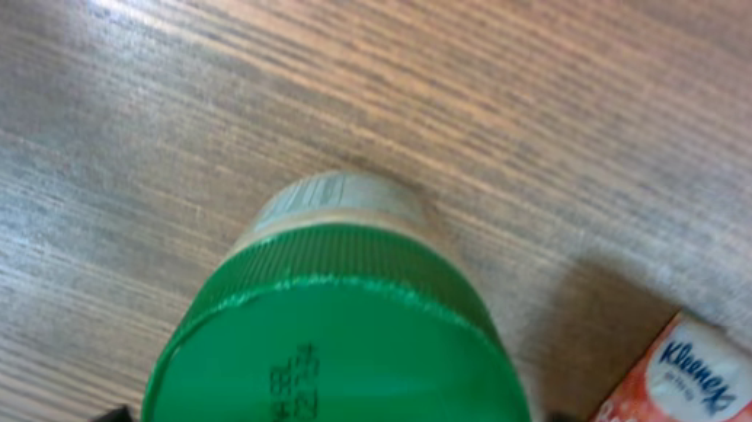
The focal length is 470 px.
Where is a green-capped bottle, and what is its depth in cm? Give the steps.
Position in the image: (336, 380)
Endpoints: (165, 347), (502, 347)
Size in the image = 502 - 165 = 337 px
True size ≈ 5.6 cm
Distance = focal length × true size / size in the image = 470 × 5.6 / 337 = 7.8 cm
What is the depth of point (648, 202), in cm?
14.6
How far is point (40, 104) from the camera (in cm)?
14.3
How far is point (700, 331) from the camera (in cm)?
14.9
